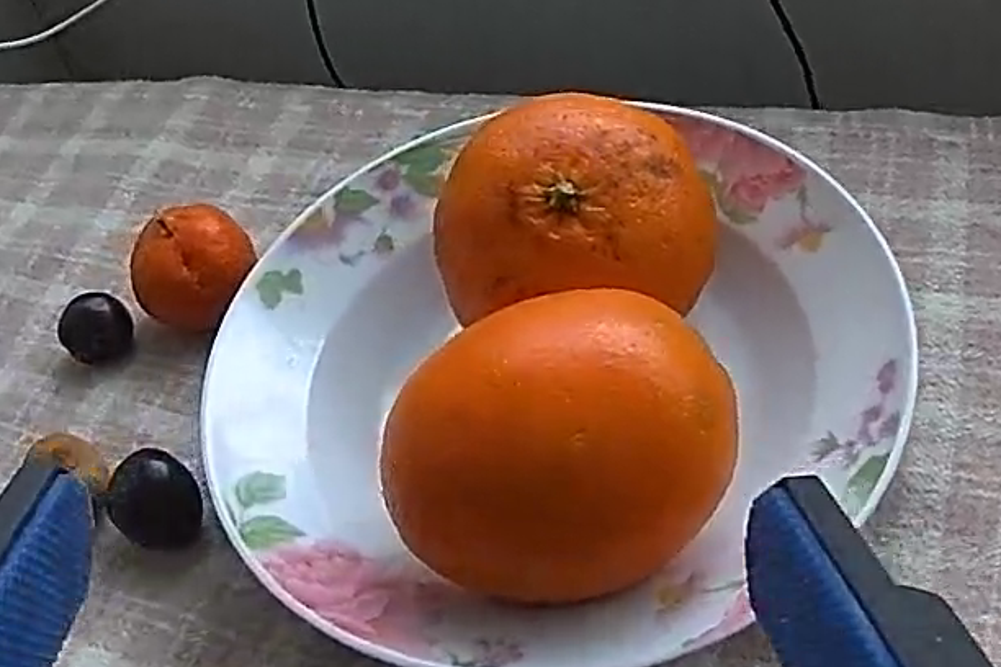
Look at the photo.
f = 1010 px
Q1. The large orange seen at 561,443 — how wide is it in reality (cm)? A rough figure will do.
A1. 7

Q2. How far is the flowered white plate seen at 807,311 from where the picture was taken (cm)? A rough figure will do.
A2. 24

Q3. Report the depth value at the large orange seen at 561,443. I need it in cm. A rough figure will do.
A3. 18

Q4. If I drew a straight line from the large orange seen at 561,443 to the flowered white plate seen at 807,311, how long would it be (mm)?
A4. 98

